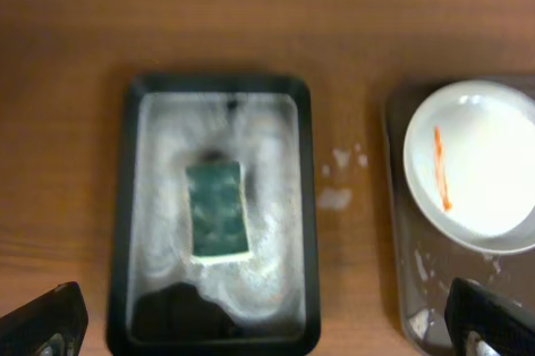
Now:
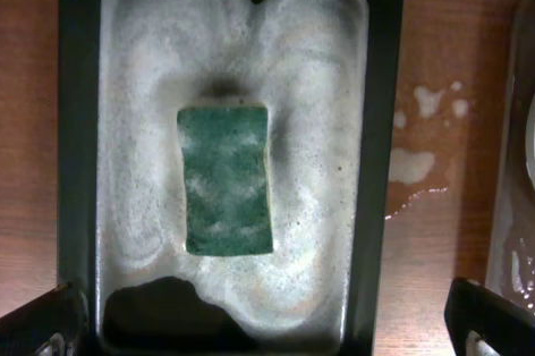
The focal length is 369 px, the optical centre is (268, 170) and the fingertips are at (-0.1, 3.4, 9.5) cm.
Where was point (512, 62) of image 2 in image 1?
[385, 129]
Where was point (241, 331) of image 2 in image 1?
[231, 321]
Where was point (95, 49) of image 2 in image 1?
[135, 138]
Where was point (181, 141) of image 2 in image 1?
[189, 184]
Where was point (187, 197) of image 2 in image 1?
[192, 222]
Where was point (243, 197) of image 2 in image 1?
[227, 216]
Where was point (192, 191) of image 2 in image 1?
[195, 214]
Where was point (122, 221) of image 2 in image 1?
[148, 245]
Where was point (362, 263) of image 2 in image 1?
[308, 262]
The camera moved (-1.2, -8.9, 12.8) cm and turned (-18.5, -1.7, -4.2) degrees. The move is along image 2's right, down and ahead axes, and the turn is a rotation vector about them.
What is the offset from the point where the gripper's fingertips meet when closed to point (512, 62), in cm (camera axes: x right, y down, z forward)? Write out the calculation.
Same point in image 1: (385, 129)
Lens distortion: small
With the camera's turn undone = (385, 129) rotated by (18.5, 1.7, 4.2) degrees = (416, 9)
Disparity in x = 416 − 512 = -96 px
Pixels from centre = 416 − 268 = 148 px
Depth = (focal length × move right − pixels from centre × move ahead) / disparity = (369 × (-1.2) − 148 × 12.8) / (-96) = (-442.8 − 1894.4) / (-96) = -2337.2 / (-96) = 24.3 cm
Right of the camera ≈ 16.3 cm
Down from the camera ≈ -7.2 cm
Offset = (right, down, depth) − fingertips = (16.3, -7.2, 24.3) − (-0.1, 3.4, 9.5) = (16.4, -10.6, 14.8) cm
Between the fingers? no
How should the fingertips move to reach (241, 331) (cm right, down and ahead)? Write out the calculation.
Same point in image 1: (231, 321)
Lens distortion: small
With the camera's turn undone = (231, 321) rotated by (18.5, 1.7, 4.2) degrees = (238, 192)
Disparity in y = 192 − 331 = -139 px
Pixels from centre = 192 − 170 = 22 px
Depth = (focal length × move down − pixels from centre × move ahead) / disparity = (369 × (-8.9) − 22 × 12.8) / (-139) = (-3284.1 − 281.6) / (-139) = -3565.7 / (-139) = 25.7 cm
Right of the camera = (x − centre x) × depth / focal length = (241 − 268) × 25.7 / 369 = -1.9 cm
Down from the camera = (y − centre y) × depth / focal length = (331 − 170) × 25.7 / 369 = 11.2 cm
Offset = (right, down, depth) − fingertips = (-1.9, 11.2, 25.7) − (-0.1, 3.4, 9.5) = (-1.8, 7.8, 16.2) cm
Between the fingers? no
